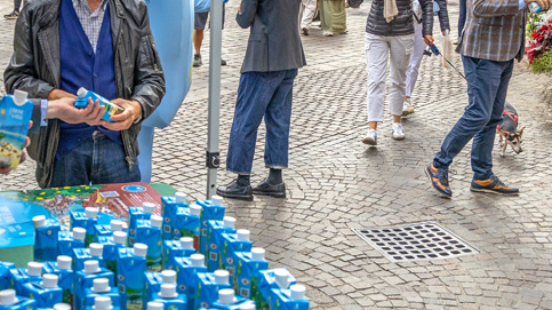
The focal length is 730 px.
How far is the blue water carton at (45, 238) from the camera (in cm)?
210.5
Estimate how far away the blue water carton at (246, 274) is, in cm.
185.6
